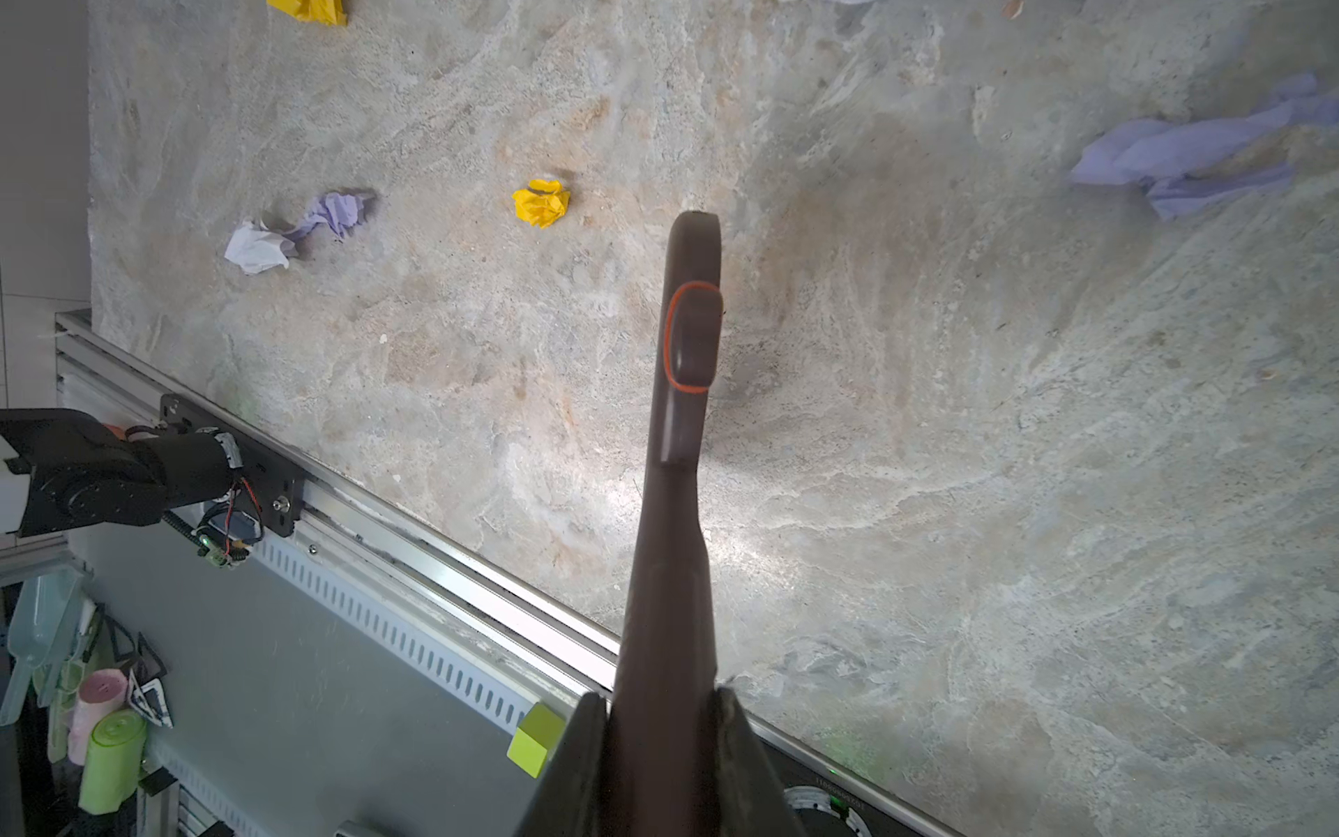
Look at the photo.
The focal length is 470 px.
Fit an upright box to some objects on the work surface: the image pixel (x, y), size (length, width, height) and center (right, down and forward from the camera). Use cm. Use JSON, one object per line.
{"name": "yellow crumpled paper", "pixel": [540, 204], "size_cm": [3.9, 2.8, 1.8], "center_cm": [-8.4, -13.2, 32.1]}

